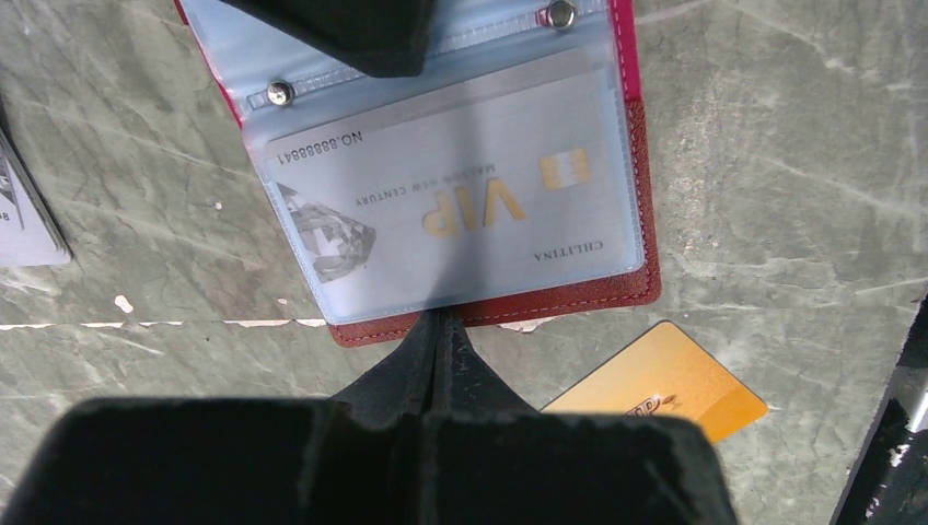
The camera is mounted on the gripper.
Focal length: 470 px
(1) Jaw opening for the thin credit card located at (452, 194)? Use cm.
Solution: 5.6 centimetres
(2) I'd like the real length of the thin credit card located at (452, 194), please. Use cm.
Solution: 8.9 centimetres
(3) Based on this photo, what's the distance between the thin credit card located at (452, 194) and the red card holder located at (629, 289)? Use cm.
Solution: 5.8 centimetres
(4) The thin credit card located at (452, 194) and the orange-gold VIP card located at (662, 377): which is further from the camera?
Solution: the orange-gold VIP card
